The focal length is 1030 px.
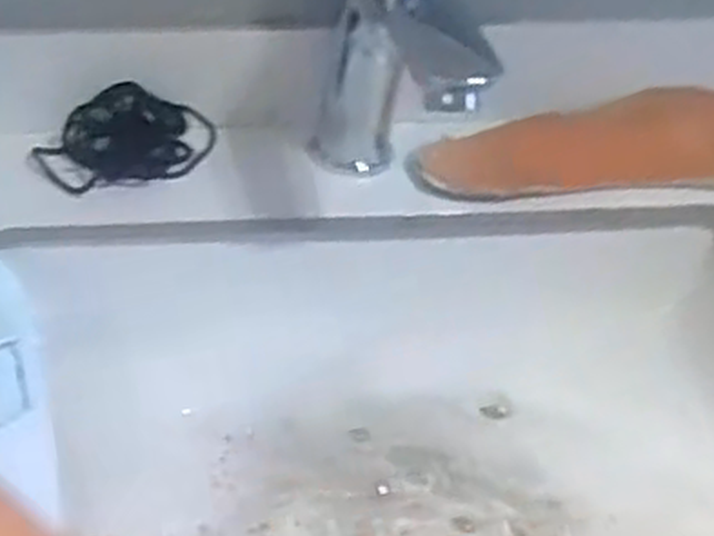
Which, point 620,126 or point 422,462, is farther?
point 620,126

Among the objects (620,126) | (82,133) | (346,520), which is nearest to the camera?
(346,520)

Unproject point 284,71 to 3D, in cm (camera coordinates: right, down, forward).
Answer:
(-4.4, -11.2, 60.9)

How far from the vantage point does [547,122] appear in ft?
2.131

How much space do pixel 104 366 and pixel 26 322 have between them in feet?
0.205

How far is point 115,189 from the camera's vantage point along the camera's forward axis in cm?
56.6

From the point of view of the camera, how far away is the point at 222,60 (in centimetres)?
59.9

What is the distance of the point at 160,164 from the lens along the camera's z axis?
591mm

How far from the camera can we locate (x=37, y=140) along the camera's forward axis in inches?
22.74

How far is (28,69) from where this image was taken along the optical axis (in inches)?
23.37

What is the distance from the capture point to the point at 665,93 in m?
0.671

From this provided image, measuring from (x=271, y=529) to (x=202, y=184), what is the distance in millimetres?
198

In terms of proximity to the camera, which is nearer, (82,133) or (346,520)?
(346,520)

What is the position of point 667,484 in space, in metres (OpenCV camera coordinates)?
(0.162, 0.118, 0.599)

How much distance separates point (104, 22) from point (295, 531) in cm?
32.0

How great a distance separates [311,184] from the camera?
601mm

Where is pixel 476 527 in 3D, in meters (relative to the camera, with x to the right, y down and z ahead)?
(0.059, 0.134, 0.546)

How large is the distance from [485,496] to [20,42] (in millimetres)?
371

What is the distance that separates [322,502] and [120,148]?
23.1cm

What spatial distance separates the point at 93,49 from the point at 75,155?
0.070 m

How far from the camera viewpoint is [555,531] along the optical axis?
545 mm

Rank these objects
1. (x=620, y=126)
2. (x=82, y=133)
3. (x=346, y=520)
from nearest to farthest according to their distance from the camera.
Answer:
(x=346, y=520) → (x=82, y=133) → (x=620, y=126)
